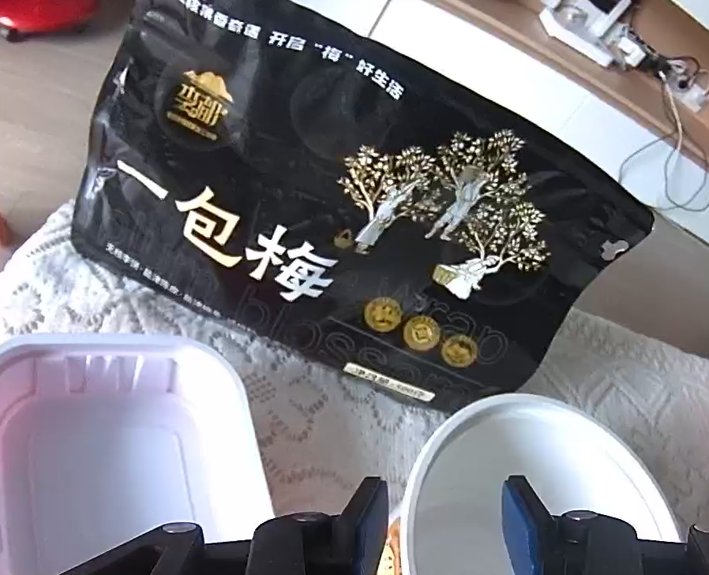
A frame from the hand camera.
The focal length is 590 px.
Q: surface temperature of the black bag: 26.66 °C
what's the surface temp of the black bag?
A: 26.66 °C
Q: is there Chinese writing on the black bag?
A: Yes, it has Chinese characters printed on it.
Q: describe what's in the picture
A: A black gripper is over a round white container, with a pale rectangular tub and a black printed bag lying on a patterned white cloth.
Q: Is the camera more than 0.12 meters away from pixel [437, 313]?
A: yes
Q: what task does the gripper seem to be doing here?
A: probably handling a round white container
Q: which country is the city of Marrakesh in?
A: Marrakesh is in Morocco.
Q: What's the depth to the black snack bag @ [331, 198] (m)? Tell me briefly.
A: Maybe 0.238 meters.
